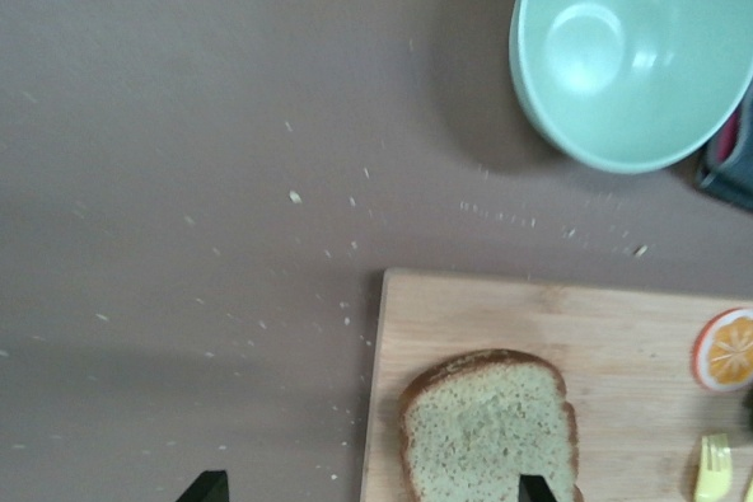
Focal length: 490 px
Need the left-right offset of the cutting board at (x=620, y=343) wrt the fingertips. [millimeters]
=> right by 143 millimeters
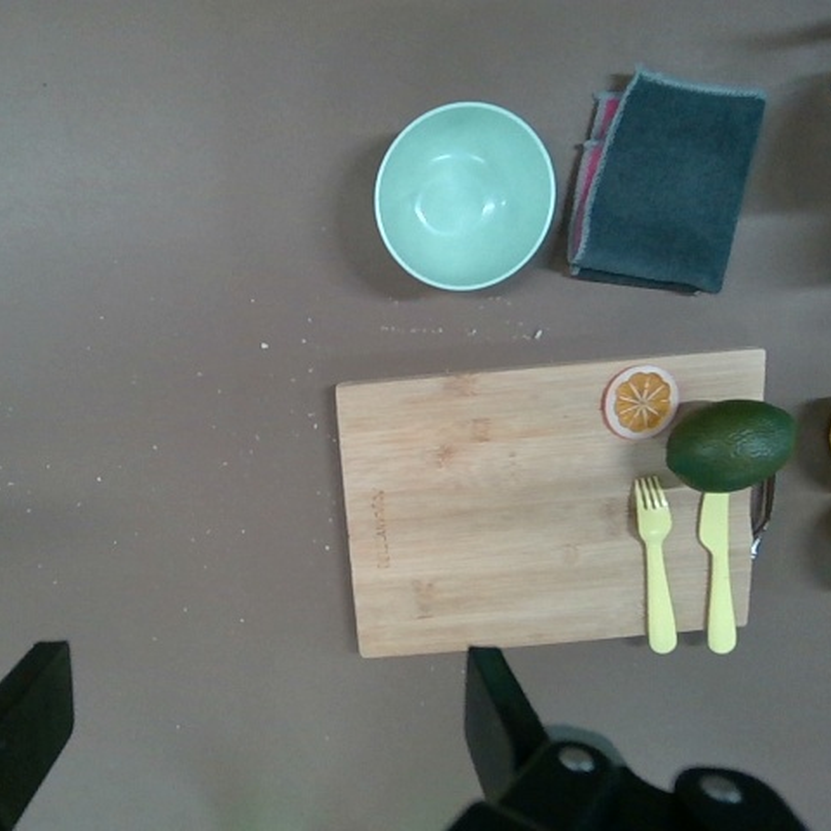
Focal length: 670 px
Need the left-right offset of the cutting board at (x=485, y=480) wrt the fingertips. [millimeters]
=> right by 145 millimeters
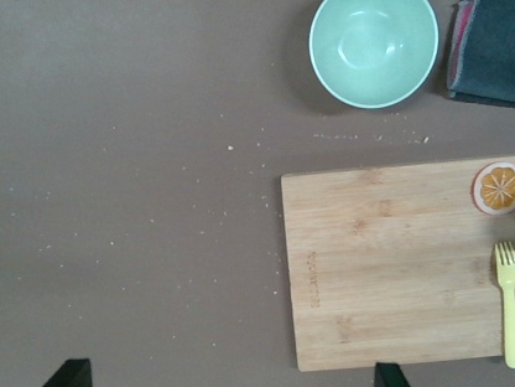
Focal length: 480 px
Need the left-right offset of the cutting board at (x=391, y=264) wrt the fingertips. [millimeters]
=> right by 151 millimeters
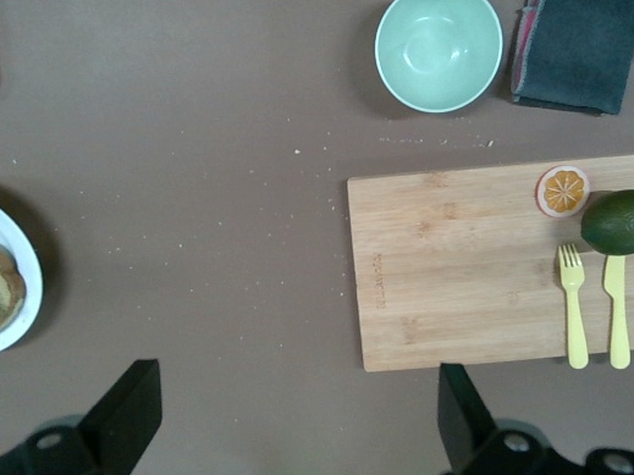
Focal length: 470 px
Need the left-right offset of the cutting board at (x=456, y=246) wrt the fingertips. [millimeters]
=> right by 149 millimeters
